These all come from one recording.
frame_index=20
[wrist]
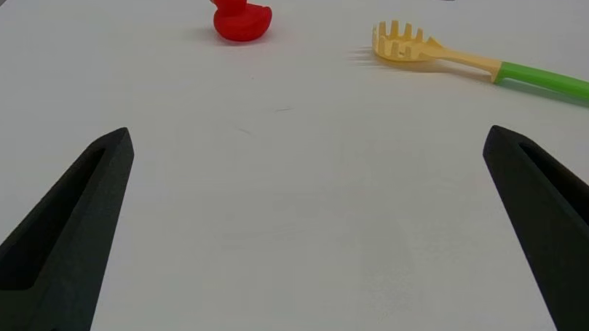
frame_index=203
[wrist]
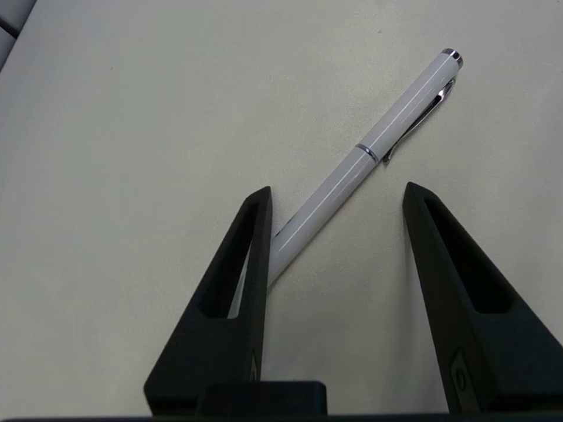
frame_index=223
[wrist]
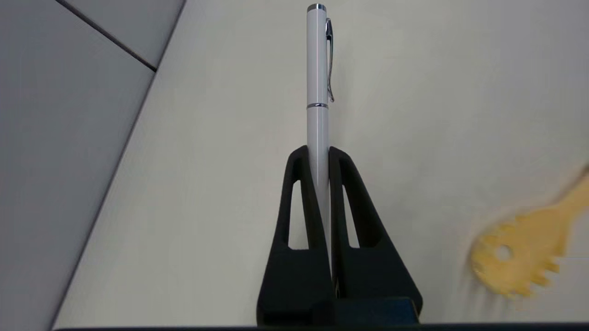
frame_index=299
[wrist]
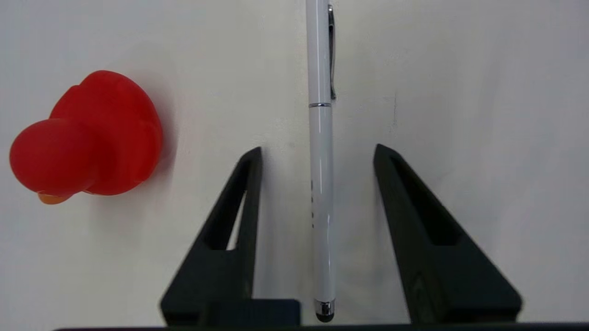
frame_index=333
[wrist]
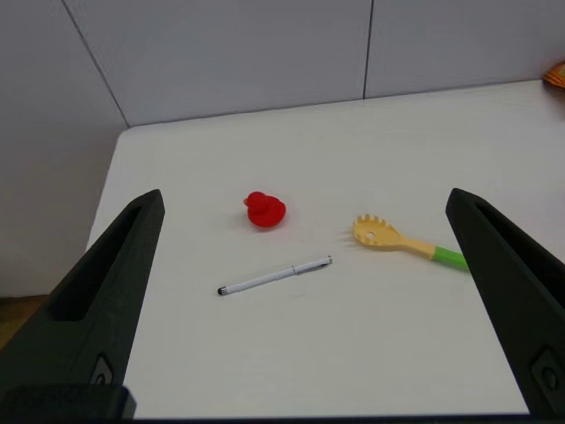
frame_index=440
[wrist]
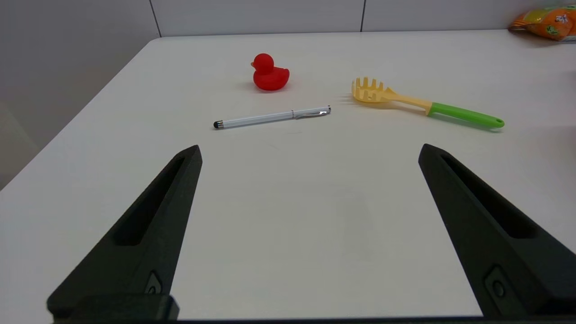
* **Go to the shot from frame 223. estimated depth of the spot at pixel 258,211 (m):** 0.211
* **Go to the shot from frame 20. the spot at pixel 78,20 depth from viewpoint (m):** 0.432
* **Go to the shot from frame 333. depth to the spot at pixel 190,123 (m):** 0.642
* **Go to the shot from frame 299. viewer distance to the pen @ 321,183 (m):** 0.128
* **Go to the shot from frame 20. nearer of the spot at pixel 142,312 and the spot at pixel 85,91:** spot at pixel 142,312
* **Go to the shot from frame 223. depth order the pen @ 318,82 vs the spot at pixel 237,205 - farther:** spot at pixel 237,205
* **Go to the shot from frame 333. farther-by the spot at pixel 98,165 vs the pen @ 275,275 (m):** 0.263
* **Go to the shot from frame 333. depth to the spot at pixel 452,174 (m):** 0.522
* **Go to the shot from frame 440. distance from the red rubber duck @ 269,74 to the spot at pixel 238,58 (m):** 0.132
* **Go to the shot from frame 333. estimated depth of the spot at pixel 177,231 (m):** 0.507
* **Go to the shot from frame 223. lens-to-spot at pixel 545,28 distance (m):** 0.195
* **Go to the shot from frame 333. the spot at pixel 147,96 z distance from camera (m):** 0.607
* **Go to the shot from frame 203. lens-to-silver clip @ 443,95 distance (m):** 0.120
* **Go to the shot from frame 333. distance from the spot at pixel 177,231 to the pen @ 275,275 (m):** 0.153
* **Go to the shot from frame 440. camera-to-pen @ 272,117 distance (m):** 0.343
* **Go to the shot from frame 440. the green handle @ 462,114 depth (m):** 0.326
